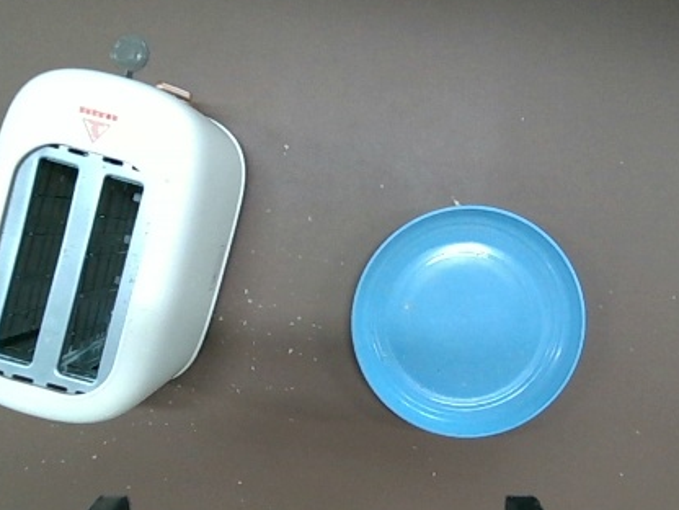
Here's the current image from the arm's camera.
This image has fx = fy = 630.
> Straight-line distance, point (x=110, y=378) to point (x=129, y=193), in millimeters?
Around 130 mm.
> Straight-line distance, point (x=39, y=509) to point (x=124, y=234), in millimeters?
Around 292 mm.
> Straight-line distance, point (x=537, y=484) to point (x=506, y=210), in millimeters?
Around 250 mm.
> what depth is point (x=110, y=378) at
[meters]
Around 0.394 m.
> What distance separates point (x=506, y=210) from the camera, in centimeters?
Around 55.2 cm.
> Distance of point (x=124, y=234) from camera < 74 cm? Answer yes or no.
Yes.
